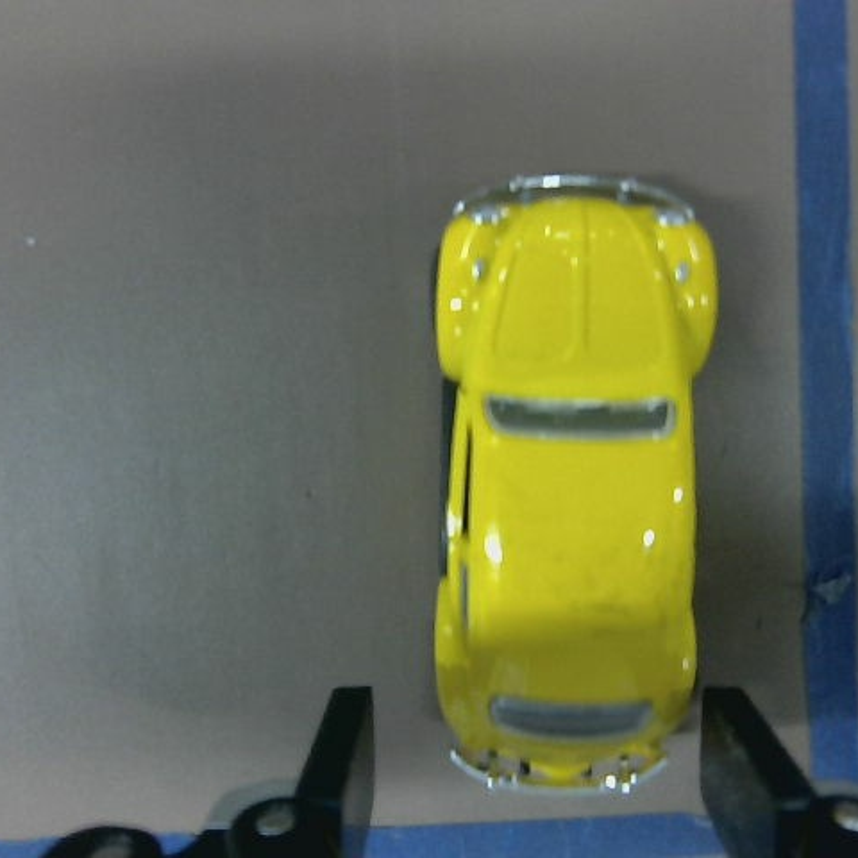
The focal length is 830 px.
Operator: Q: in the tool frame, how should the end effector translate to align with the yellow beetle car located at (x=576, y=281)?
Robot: right: 0.5 cm; up: 8.4 cm
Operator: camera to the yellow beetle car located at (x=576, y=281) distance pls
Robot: 13.7 cm
